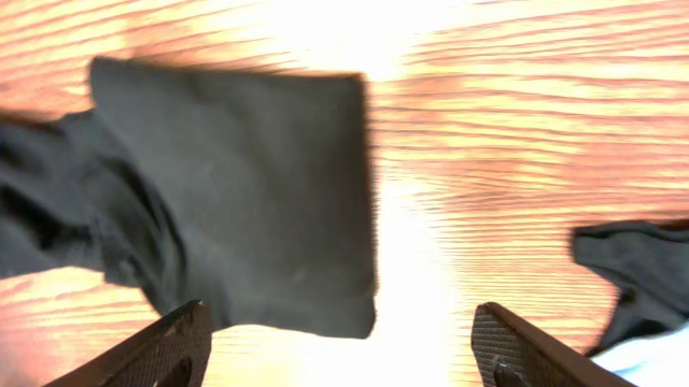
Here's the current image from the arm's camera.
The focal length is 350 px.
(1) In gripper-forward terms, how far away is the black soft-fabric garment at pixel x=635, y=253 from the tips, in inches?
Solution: Close to 3.7 inches.
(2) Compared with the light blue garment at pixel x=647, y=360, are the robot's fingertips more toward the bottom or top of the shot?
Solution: The robot's fingertips are nearer the top of the shot than the light blue garment at pixel x=647, y=360.
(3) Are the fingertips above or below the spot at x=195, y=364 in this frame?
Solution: The fingertips appear above the spot at x=195, y=364 in the frame.
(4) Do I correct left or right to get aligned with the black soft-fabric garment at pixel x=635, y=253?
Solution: Should be right.
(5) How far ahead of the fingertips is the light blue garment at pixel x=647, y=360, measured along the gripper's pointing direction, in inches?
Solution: That'd be 3.5 inches.
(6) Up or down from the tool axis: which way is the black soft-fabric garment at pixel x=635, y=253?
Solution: Shift down.
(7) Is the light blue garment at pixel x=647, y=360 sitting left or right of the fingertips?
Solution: Right, I think.
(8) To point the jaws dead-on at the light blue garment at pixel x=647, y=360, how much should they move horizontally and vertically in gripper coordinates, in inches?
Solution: Go 7.8 inches to the right and 4.8 inches down.
